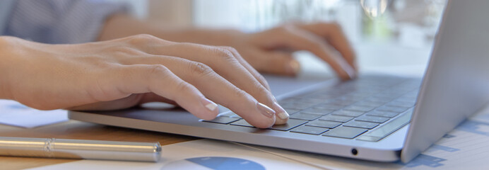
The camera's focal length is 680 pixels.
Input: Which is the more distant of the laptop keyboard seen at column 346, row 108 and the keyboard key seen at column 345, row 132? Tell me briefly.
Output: It's the laptop keyboard.
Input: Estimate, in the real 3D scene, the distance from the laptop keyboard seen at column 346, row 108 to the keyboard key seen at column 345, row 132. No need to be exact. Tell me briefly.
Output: Looks like 7 centimetres.
